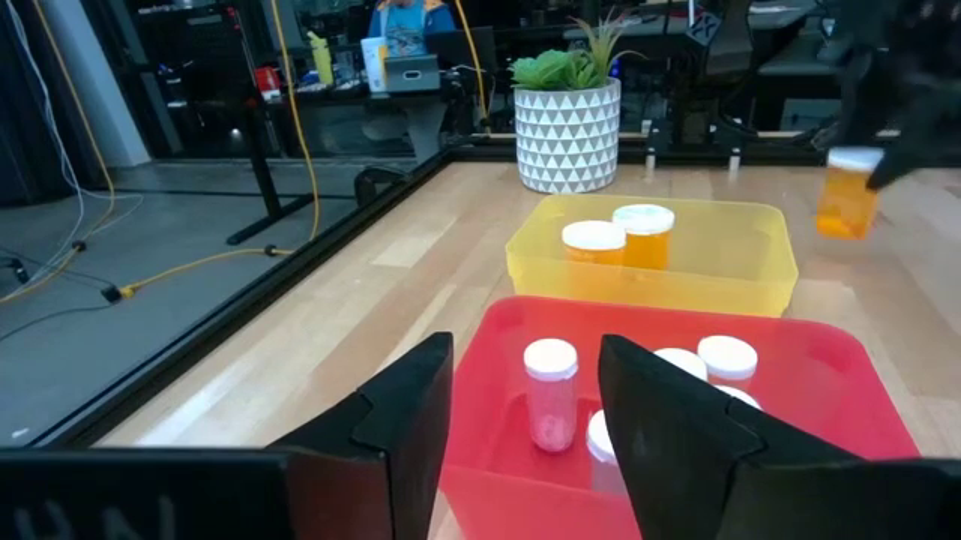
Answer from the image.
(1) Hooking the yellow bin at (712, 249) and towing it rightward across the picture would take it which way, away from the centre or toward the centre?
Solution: away from the centre
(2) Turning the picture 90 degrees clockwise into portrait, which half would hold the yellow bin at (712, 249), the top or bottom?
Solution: bottom
